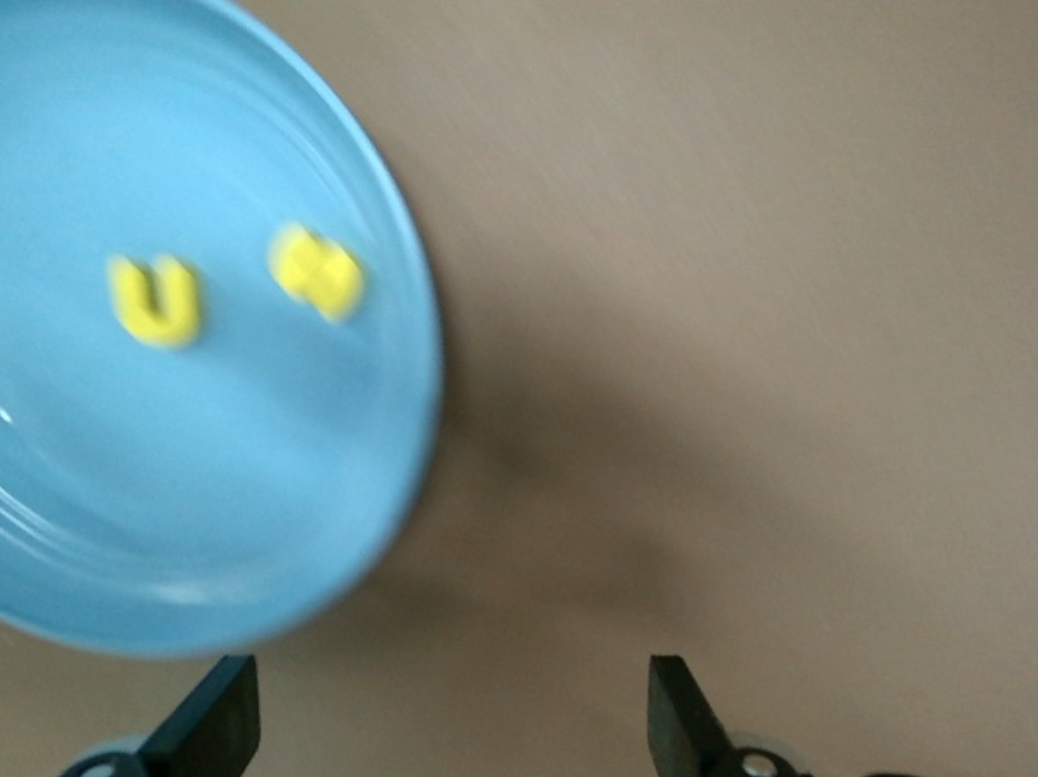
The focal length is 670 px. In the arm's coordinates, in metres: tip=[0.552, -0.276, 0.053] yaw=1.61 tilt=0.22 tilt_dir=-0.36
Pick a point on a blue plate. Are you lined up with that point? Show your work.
Blue plate: at (45, 497)
Where the gripper would land: (480, 555)
Gap right in the picture ≈ -0.142 m
Gap up in the picture ≈ 0.022 m
Picture right, in the arm's axes = (cos(yaw), sin(yaw)) = (cos(1.61), sin(1.61)) = (-0.039, 0.999)
Picture up, in the arm's axes = (-sin(yaw), cos(yaw)) = (-0.999, -0.039)
Move = gap right * picture right + gap up * picture up = -0.142 * (-0.039, 0.999) + 0.022 * (-0.999, -0.039) = (-0.016, -0.143) m
Target = tip + move = (0.552, -0.276) + (-0.016, -0.143) = (0.536, -0.419) m
Distance to move = sqrt((-0.016)^2 + (-0.143)^2) = 0.144 m
Lined up (within 0.02 m)? 0.144 >= 0.02, so no
